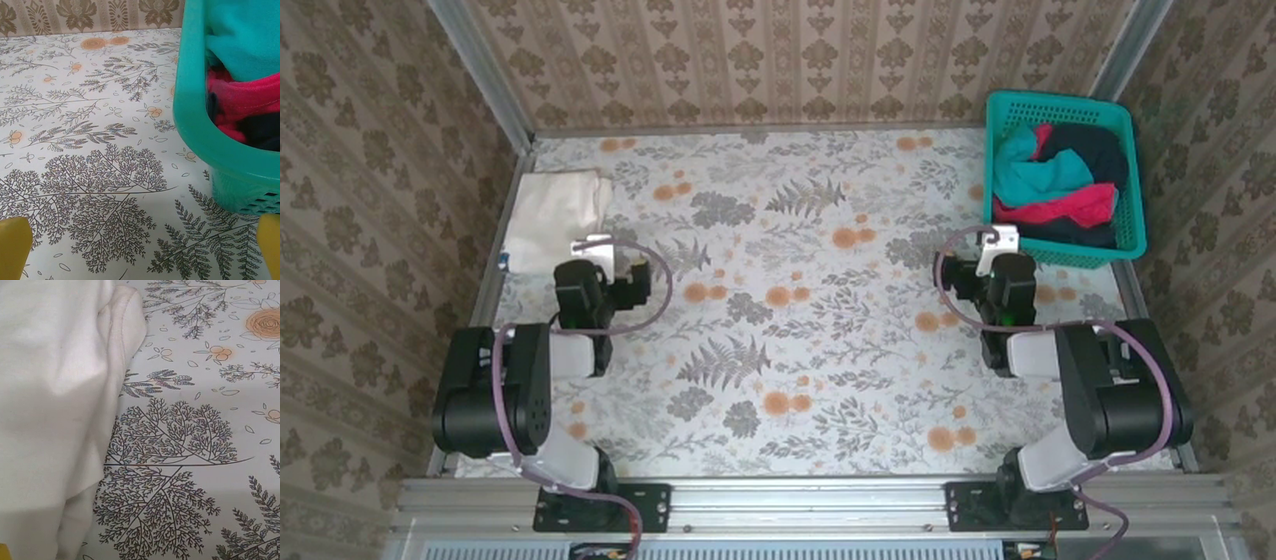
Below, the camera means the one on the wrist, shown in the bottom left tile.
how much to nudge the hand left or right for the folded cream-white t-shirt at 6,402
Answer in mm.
left: 86 mm
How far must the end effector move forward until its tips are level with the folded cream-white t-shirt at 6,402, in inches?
approx. 3.6 in
